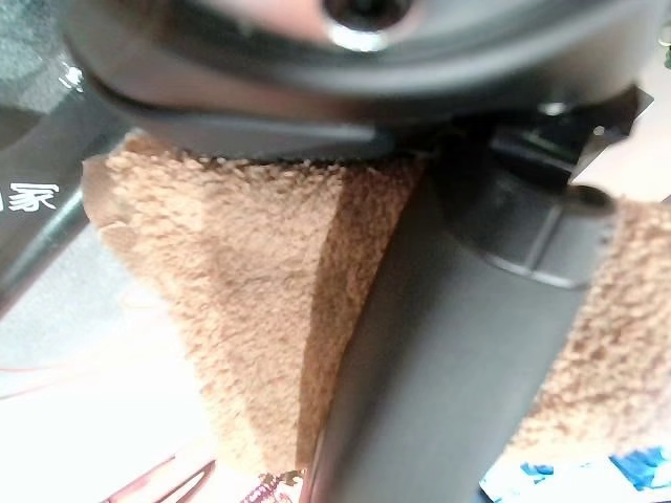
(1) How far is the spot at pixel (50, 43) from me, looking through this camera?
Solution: 19cm from the camera.
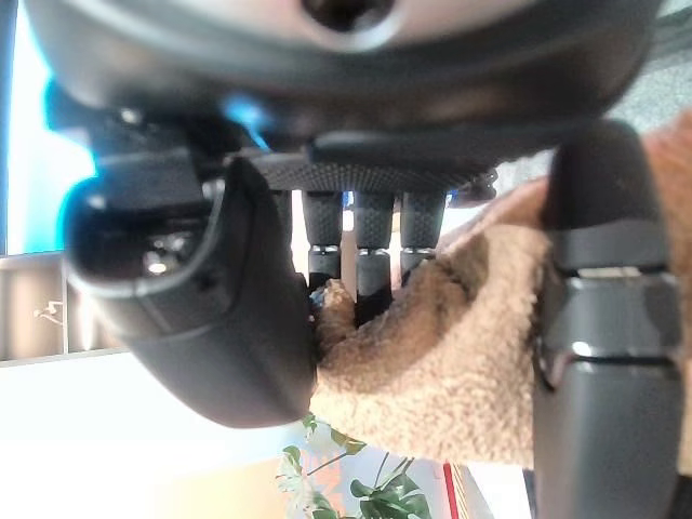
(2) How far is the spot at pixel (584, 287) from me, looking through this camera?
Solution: 6cm from the camera.
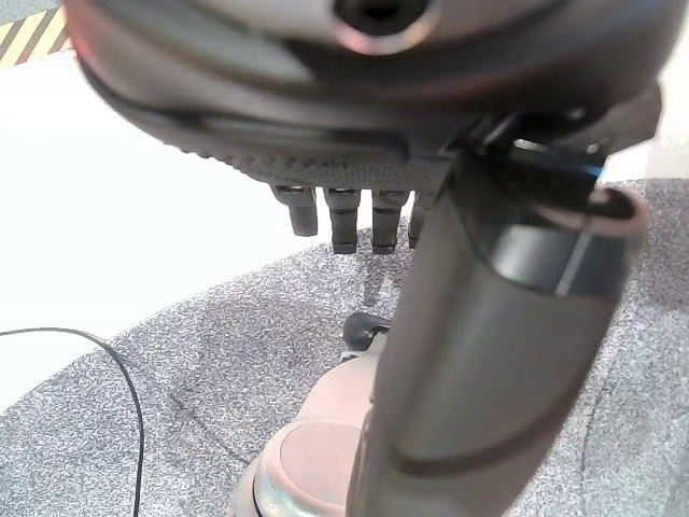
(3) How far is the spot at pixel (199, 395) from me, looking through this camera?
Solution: 52cm from the camera.
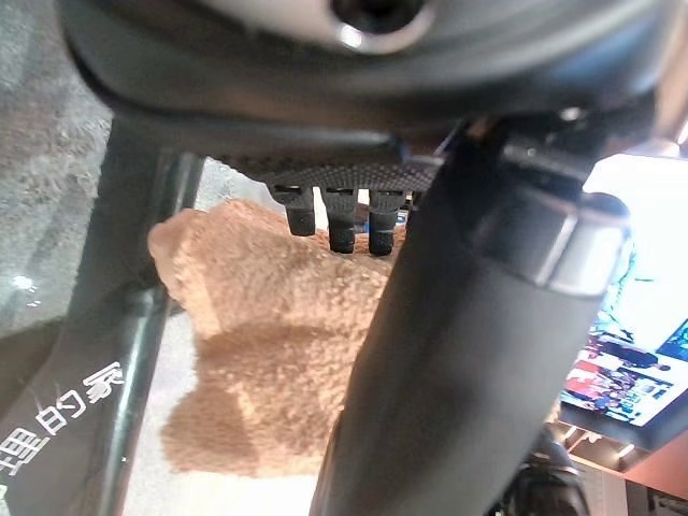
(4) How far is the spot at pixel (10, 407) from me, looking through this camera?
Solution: 20cm from the camera.
